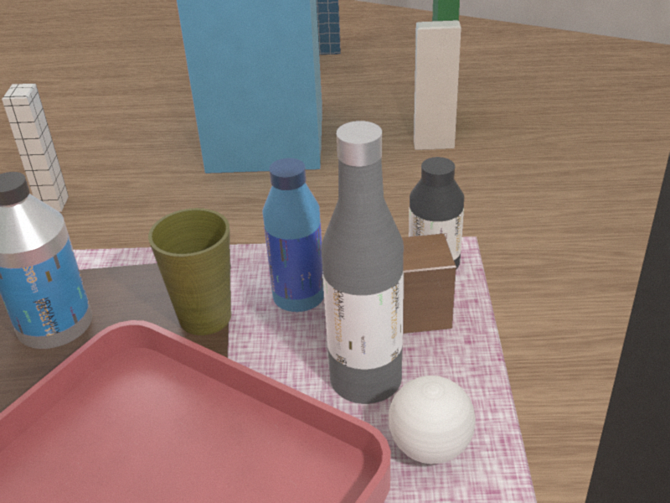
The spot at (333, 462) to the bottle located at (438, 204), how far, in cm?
25.1cm
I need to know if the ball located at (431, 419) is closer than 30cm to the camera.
No
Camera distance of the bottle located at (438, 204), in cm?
72.8cm
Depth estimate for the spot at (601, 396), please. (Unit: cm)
159.4cm
